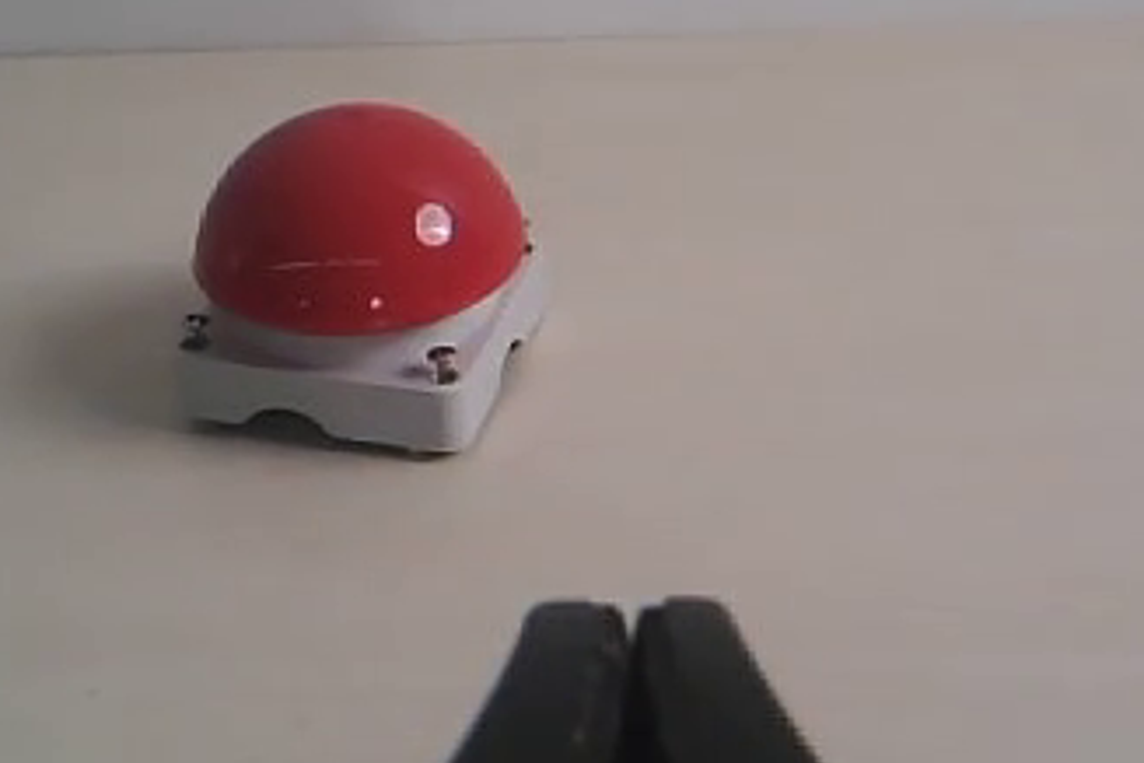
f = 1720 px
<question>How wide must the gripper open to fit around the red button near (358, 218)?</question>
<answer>Roughly 8.5 centimetres</answer>
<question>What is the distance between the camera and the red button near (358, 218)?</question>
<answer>Roughly 44.4 centimetres</answer>
